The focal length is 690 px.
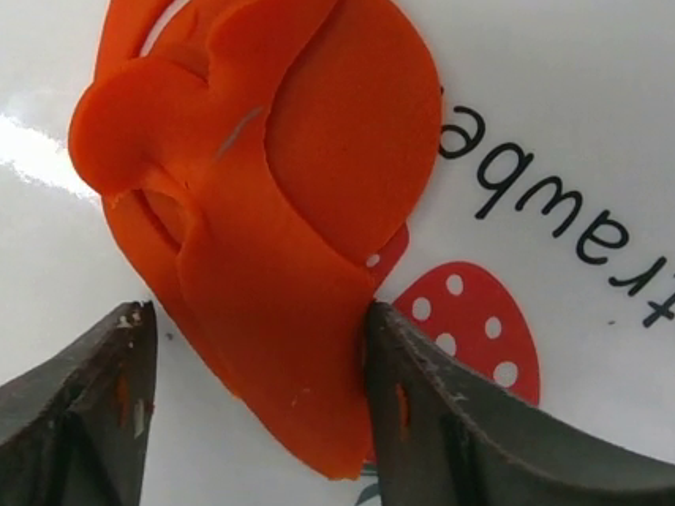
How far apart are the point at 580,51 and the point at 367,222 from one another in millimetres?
53

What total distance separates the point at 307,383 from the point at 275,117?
2.30 inches

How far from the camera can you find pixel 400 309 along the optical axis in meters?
0.152

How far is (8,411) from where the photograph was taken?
8.5cm

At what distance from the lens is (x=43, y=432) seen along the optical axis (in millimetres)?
81

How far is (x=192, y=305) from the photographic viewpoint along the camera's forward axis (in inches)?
5.71

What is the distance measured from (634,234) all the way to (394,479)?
71 mm

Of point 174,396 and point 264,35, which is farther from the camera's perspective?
point 174,396

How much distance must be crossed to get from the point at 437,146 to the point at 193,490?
0.102 meters

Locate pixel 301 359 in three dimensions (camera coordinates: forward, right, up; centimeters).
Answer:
(15.0, -0.8, -2.3)

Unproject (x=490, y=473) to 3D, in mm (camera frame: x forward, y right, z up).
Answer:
(74, 16, -23)

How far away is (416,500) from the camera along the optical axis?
0.109 m

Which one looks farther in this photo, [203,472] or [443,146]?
[203,472]

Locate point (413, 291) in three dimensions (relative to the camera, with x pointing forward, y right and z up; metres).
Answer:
(0.151, 0.016, -0.008)

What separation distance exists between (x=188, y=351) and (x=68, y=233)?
3.8 centimetres

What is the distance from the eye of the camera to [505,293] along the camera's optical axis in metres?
0.151

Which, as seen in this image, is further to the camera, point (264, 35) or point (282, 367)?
point (282, 367)

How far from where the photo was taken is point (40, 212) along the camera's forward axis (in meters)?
0.145

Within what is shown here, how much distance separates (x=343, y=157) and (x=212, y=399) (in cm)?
6.5

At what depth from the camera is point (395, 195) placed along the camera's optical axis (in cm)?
14.3

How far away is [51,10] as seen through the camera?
13.2cm
